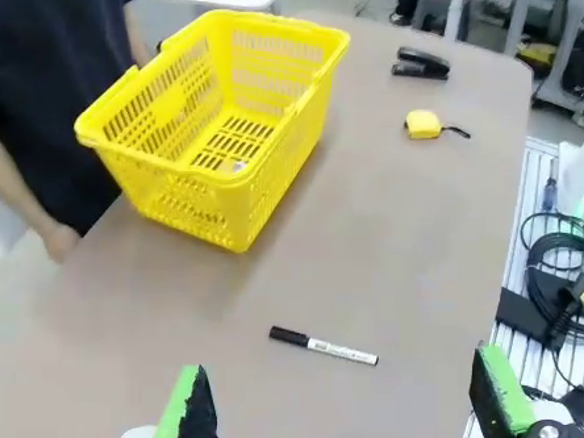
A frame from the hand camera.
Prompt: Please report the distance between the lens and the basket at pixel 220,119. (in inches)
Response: 33.1 inches

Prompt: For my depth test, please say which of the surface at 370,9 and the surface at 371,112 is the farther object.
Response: the surface at 370,9

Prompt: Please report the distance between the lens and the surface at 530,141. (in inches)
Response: 40.5 inches

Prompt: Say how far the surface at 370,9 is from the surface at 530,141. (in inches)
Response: 96.7 inches

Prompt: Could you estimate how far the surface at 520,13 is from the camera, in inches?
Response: 78.6 inches

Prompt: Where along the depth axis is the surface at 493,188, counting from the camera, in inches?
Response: 29.1 inches

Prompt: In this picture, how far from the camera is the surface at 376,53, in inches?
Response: 39.3 inches

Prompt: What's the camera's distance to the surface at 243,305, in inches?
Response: 24.2 inches

